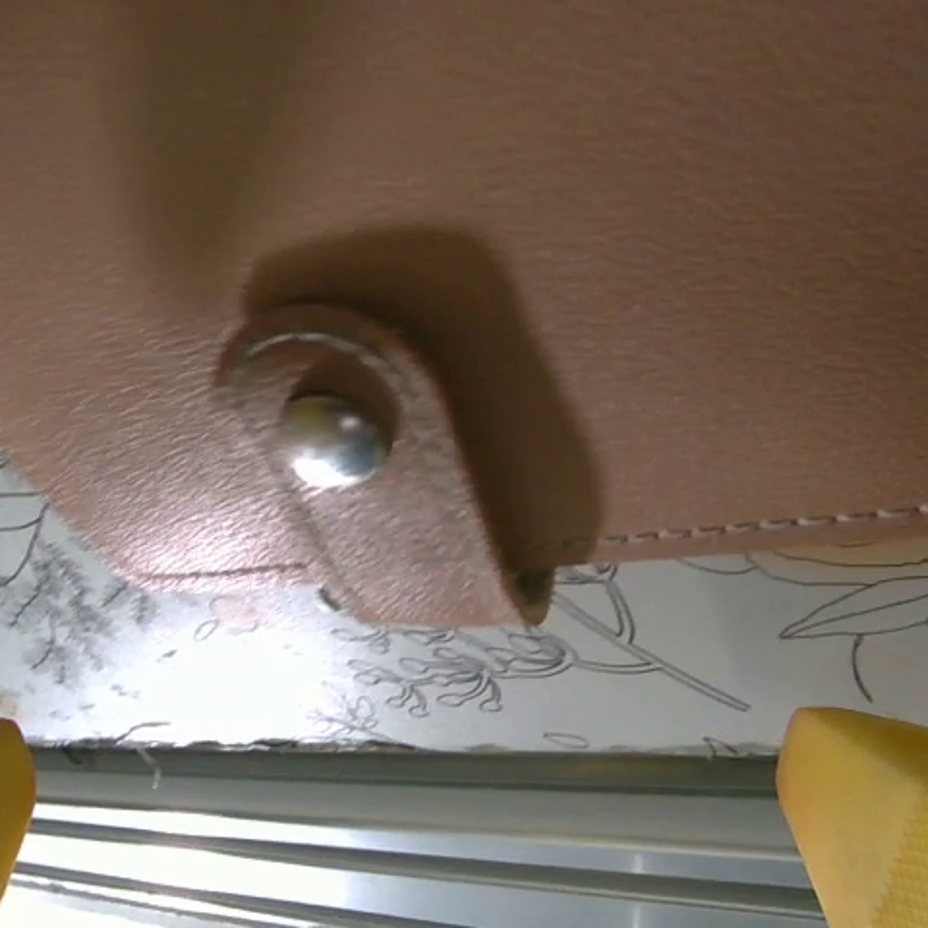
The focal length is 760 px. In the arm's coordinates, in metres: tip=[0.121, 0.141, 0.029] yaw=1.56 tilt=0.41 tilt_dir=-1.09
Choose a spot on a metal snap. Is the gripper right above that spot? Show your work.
Metal snap: at (335, 437)
Where the gripper would land: (462, 617)
Error right in the image: about -0.006 m
Error up in the image: about 0.048 m
Image right, in the arm's axes = (cos(yaw), sin(yaw)) = (cos(1.56), sin(1.56)) = (0.011, 1.000)
Image up, in the arm's axes = (-sin(yaw), cos(yaw)) = (-1.000, 0.011)
Move = error right * image right + error up * image up = -0.006 * (0.011, 1.000) + 0.048 * (-1.000, 0.011) = (-0.048, -0.005) m
Goal = tip + move = (0.121, 0.141) + (-0.048, -0.005) = (0.073, 0.136) m
Distance to move = sqrt((-0.048)^2 + (-0.005)^2) = 0.048 m
Lined up (within 0.02 m)? 0.048 >= 0.02, so no
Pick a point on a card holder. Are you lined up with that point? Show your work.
Card holder: at (586, 252)
Where the gripper would land: (462, 617)
Error right in the image: about 0.013 m
Error up in the image: about 0.064 m
Image right, in the arm's axes = (cos(yaw), sin(yaw)) = (cos(1.56), sin(1.56)) = (0.011, 1.000)
Image up, in the arm's axes = (-sin(yaw), cos(yaw)) = (-1.000, 0.011)
Move = error right * image right + error up * image up = 0.013 * (0.011, 1.000) + 0.064 * (-1.000, 0.011) = (-0.064, 0.014) m
Goal = tip + move = (0.121, 0.141) + (-0.064, 0.014) = (0.057, 0.155) m
Distance to move = sqrt((-0.064)^2 + 0.014^2) = 0.066 m
Lined up (within 0.02 m)? 0.066 >= 0.02, so no
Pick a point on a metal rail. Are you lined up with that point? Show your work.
Metal rail: at (412, 861)
Where the gripper would land: (462, 617)
Error right in the image: about -0.009 m
Error up in the image: about -0.080 m
Image right, in the arm's axes = (cos(yaw), sin(yaw)) = (cos(1.56), sin(1.56)) = (0.011, 1.000)
Image up, in the arm's axes = (-sin(yaw), cos(yaw)) = (-1.000, 0.011)
Move = error right * image right + error up * image up = -0.009 * (0.011, 1.000) + (-0.080) * (-1.000, 0.011) = (0.080, -0.010) m
Goal = tip + move = (0.121, 0.141) + (0.080, -0.010) = (0.201, 0.131) m
Distance to move = sqrt(0.080^2 + (-0.010)^2) = 0.081 m
Lined up (within 0.02 m)? 0.081 >= 0.02, so no
